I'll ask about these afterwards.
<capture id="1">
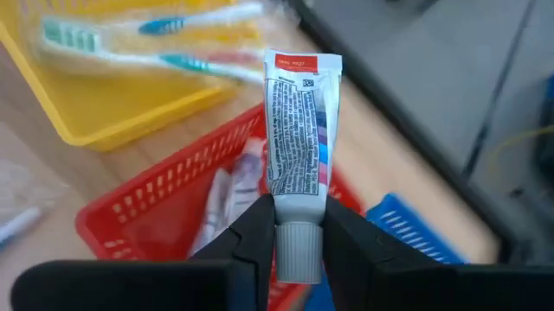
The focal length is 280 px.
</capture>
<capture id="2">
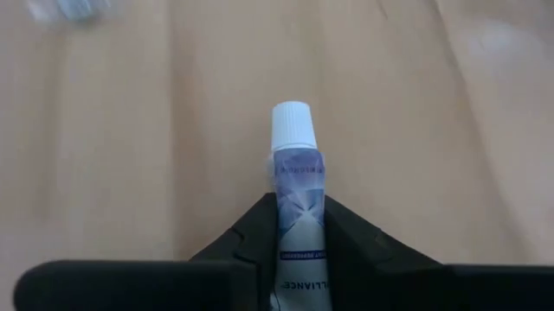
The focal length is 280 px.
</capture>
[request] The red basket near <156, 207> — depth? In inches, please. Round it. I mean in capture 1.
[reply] 8 in
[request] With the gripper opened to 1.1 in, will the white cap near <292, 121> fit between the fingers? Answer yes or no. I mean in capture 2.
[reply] yes
